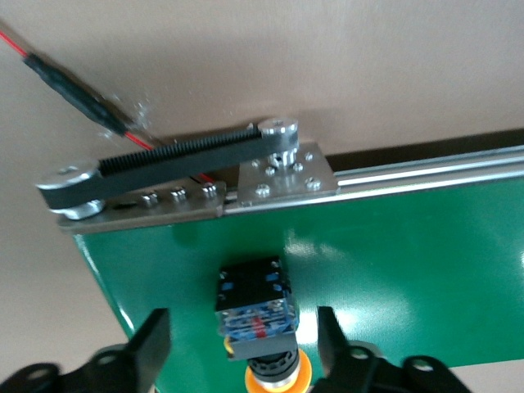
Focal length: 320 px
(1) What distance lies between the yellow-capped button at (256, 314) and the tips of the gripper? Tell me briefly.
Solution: approx 24mm
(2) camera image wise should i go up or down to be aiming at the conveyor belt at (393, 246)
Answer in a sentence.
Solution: Move the hand up.
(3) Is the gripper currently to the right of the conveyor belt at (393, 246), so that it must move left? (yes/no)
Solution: No.
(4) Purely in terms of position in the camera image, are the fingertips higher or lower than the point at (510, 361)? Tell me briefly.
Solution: The fingertips are higher in the camera image.
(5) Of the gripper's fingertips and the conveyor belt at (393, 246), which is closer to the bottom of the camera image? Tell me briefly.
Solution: The gripper's fingertips are closer to the bottom edge than the conveyor belt at (393, 246).
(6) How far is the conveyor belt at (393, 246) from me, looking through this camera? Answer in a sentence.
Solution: The conveyor belt at (393, 246) sits about 162mm away.
